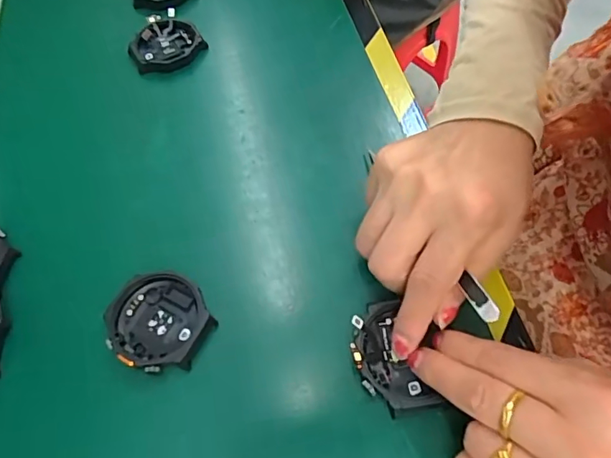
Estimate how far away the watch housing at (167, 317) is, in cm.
25.1
